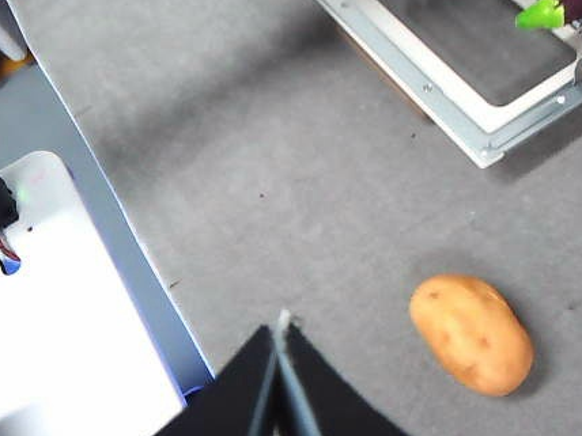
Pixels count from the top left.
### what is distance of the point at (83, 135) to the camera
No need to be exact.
About 60 centimeters

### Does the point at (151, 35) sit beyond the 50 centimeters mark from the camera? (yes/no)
Yes

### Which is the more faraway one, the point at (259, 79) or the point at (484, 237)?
The point at (259, 79)

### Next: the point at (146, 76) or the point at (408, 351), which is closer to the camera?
The point at (408, 351)

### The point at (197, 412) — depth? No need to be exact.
About 9 centimeters

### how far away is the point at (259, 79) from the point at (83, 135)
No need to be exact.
About 18 centimeters

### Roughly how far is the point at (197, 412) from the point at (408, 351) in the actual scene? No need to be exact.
About 39 centimeters

